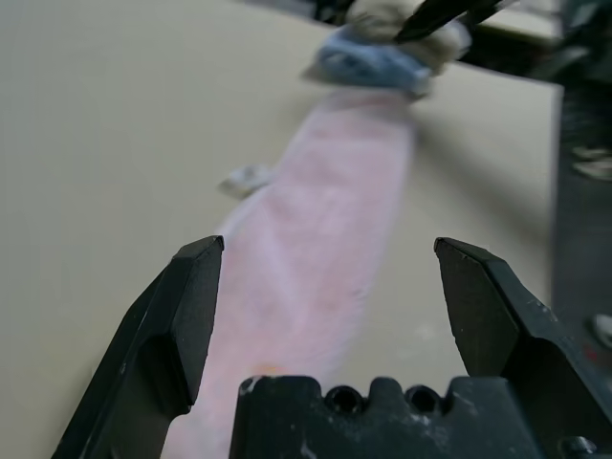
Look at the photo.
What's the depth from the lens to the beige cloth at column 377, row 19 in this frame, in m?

Somewhere near 0.494 meters.

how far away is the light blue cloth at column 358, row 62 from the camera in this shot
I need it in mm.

That's 506 millimeters.

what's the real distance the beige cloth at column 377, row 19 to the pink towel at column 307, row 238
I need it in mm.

About 374 millimeters, straight-line.

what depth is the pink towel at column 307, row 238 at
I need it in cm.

It's roughly 27.1 centimeters from the lens.

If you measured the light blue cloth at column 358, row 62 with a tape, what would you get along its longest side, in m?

close to 0.150 meters

